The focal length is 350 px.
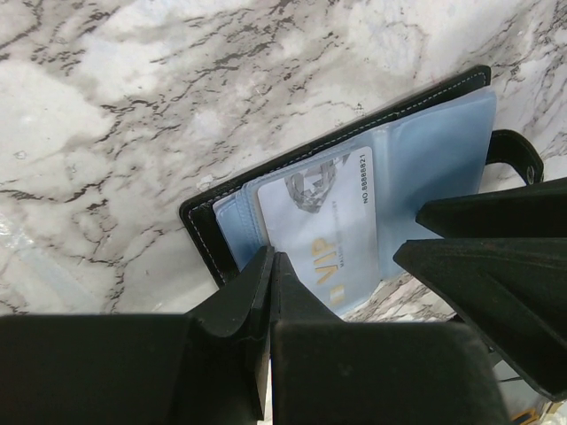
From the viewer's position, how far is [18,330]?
1.27 inches

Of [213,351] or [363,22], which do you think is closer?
[213,351]

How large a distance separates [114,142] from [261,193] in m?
0.055

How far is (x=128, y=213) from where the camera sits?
0.408 feet

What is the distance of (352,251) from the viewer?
0.175 meters

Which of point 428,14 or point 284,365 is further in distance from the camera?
point 428,14

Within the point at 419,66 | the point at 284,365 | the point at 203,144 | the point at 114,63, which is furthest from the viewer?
the point at 419,66

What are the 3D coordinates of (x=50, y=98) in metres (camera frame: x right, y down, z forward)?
(-0.067, -0.034, 0.099)

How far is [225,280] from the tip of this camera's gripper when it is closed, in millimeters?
23

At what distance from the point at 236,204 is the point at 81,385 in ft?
0.355

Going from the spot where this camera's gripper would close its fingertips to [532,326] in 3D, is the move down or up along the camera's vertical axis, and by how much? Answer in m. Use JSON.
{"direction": "down", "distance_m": 0.025}

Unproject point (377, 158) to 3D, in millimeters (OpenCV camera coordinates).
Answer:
(41, -26, 156)

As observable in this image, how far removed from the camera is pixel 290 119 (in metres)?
0.136

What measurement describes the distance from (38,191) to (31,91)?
1.20 inches

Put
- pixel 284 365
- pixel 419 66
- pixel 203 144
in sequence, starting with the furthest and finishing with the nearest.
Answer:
1. pixel 419 66
2. pixel 203 144
3. pixel 284 365

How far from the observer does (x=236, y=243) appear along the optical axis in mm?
144

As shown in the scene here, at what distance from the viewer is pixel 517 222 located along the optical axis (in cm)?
16.1

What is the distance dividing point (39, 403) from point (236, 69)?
0.364ft

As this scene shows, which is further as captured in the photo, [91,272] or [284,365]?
[91,272]

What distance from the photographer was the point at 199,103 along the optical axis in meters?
0.118

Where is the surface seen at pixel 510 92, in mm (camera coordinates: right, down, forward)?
(123, -68, 187)

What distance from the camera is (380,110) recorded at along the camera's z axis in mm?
153

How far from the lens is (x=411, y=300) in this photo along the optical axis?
0.244 metres

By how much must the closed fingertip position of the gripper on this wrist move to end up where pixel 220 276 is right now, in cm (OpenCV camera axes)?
(-2.3, 0.8, 0.4)

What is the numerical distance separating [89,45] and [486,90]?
0.172m

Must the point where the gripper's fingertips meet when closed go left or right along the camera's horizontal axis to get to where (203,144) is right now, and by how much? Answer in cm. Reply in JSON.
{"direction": "left", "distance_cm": 2.3}

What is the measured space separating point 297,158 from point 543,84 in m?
0.160
